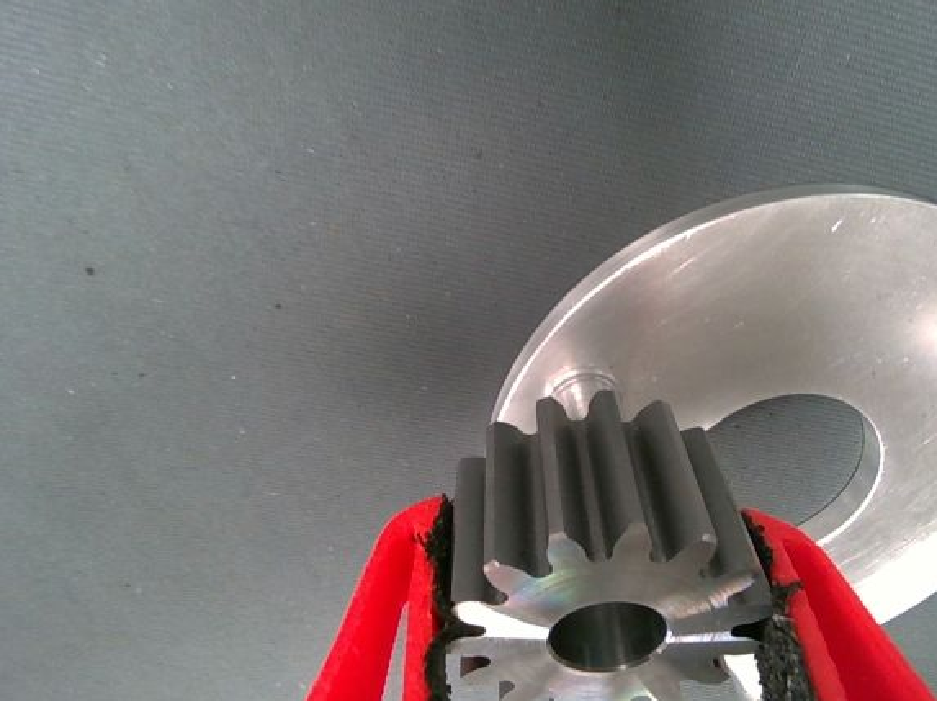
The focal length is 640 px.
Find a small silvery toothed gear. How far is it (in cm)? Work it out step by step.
Location: (609, 579)
Endpoints: (455, 553), (754, 553)
Span in pixels = 754 - 455 = 299 px
Actual span ≈ 3.6 cm
Depth = focal length · actual span / span in pixels = 640 · 3.6 / 299 = 7.7 cm
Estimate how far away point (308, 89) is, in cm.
10.5
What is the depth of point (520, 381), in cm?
12.9
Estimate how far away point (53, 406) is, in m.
0.130
